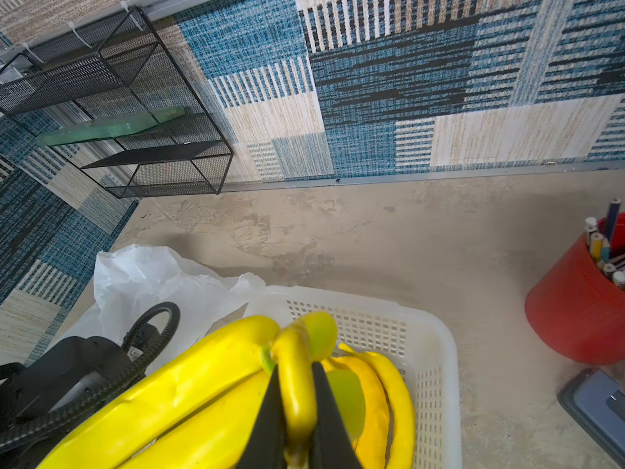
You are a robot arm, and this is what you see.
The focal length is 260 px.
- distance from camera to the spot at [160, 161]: 553 mm.
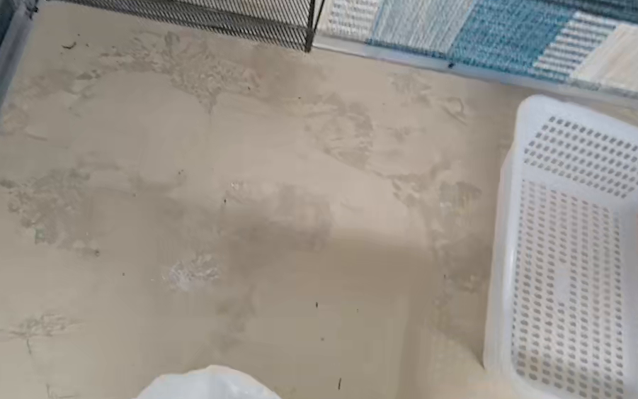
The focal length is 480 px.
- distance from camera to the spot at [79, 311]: 500 mm.
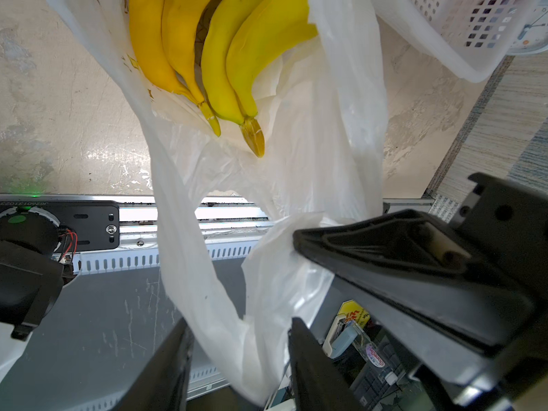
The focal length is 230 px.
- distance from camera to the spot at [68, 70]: 210 mm.
